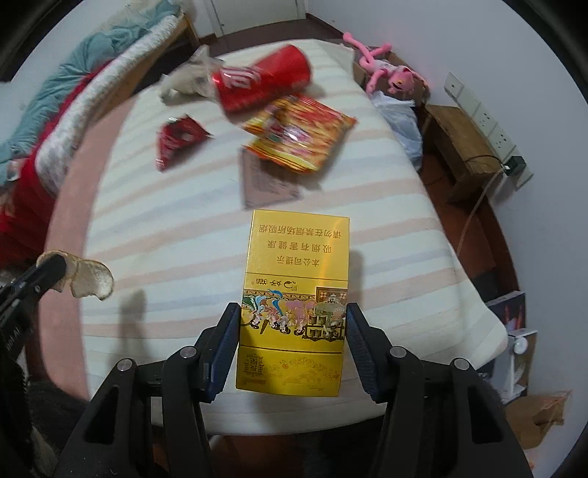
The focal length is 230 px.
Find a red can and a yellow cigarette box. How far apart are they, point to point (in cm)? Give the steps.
Red can: pixel (280, 73), depth ≈ 18.5 cm
Yellow cigarette box: pixel (294, 289), depth ≈ 11.1 cm
Gap across the image ≈ 20.4 cm
Depth gap = 18.5 - 11.1 = 7.4 cm
Total distance = √(gap across the image² + depth gap²) = √(20.4² + 7.4²) = 21.7 cm
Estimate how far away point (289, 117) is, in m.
0.186
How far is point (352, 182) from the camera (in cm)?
18.2
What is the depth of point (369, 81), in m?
0.591
